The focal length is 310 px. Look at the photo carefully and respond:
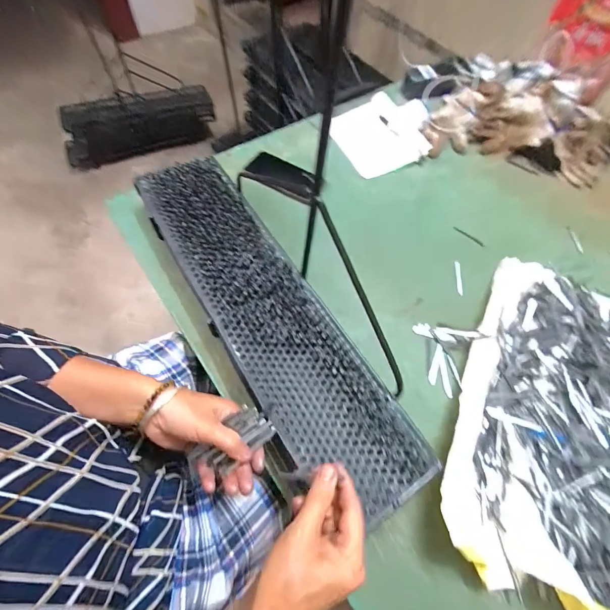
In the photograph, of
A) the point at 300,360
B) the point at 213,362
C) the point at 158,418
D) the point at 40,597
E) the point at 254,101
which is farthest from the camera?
the point at 254,101

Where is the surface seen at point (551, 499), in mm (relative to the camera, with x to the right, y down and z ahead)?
(304, 240, 389)

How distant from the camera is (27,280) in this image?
1246 millimetres

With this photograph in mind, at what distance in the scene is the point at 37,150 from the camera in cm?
146.8

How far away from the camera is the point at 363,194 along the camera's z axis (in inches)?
27.46

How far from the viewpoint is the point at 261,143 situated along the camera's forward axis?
66.9 centimetres

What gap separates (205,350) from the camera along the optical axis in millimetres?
470

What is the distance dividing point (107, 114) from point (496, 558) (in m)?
2.01

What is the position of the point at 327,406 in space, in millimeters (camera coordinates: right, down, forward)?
(28, 126, 389)

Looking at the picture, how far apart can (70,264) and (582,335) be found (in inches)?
63.85

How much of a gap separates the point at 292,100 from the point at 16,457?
138.9 centimetres

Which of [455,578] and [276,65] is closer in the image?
[455,578]

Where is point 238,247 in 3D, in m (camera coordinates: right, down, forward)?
(-0.098, -0.085, 0.465)

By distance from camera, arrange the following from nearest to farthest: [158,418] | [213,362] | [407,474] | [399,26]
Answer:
[158,418] → [407,474] → [213,362] → [399,26]

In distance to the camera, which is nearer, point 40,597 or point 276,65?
point 40,597

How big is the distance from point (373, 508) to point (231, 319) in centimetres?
28.0

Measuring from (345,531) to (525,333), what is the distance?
43.9 cm

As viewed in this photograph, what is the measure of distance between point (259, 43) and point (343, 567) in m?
1.62

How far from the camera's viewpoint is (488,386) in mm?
456

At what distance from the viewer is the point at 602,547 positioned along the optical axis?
14.33 inches

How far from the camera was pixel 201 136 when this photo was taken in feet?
5.32

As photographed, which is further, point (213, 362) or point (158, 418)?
point (213, 362)

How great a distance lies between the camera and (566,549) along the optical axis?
0.36 metres
